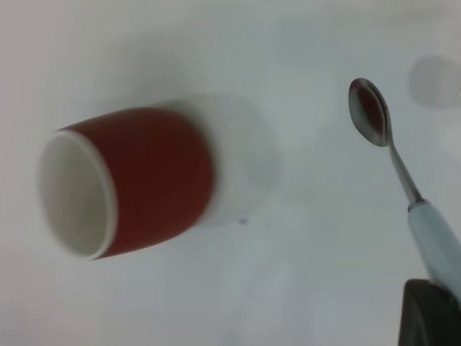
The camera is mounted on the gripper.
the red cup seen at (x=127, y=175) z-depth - 30.2 cm.
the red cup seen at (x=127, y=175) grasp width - 11.3 cm.
